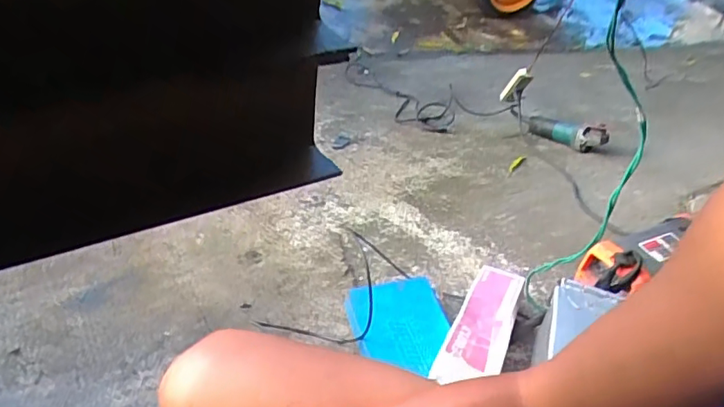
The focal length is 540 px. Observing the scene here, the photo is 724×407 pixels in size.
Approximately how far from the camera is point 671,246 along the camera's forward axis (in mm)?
929

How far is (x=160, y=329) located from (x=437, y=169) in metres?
0.83

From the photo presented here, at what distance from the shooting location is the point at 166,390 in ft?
1.41

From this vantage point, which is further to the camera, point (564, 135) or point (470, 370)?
point (564, 135)

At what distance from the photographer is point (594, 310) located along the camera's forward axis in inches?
31.66

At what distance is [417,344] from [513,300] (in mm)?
193

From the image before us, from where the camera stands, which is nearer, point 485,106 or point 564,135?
point 564,135

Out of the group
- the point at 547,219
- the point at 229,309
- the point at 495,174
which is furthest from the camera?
the point at 495,174

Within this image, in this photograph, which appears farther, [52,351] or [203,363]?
[52,351]

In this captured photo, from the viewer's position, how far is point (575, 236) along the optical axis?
1.19 metres

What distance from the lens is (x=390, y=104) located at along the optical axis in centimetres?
193.3

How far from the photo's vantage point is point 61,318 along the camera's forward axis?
897 millimetres

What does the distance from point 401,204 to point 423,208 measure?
5.5 centimetres

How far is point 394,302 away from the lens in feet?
2.93

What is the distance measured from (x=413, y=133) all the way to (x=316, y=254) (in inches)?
28.44

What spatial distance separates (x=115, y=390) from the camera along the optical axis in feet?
2.57

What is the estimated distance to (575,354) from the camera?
13.38 inches

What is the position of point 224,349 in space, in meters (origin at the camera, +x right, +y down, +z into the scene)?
(-0.113, 0.120, 0.444)

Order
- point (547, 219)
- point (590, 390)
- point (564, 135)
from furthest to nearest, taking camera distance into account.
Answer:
point (564, 135)
point (547, 219)
point (590, 390)

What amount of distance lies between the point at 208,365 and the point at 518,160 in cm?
128.8

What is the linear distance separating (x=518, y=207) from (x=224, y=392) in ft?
3.25

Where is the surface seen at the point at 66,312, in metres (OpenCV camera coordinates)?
(-0.496, 0.183, 0.907)

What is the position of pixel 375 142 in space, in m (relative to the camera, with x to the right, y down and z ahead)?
(0.040, -0.182, 1.611)
